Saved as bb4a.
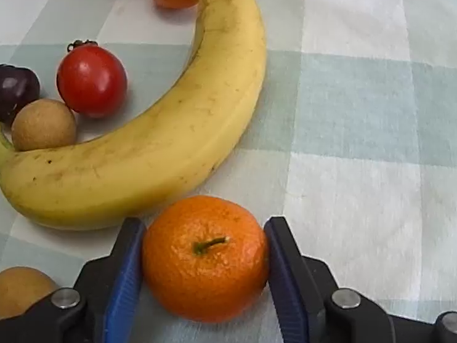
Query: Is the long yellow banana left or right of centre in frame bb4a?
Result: left
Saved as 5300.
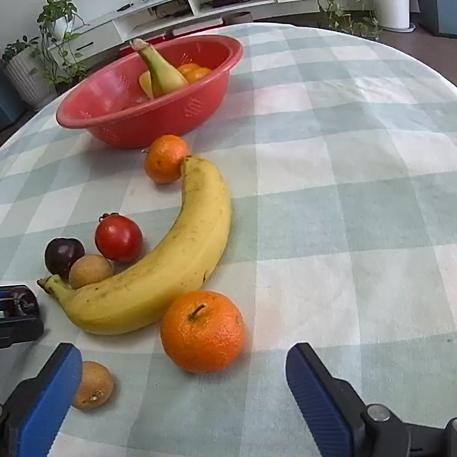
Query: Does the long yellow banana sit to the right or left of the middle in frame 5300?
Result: left
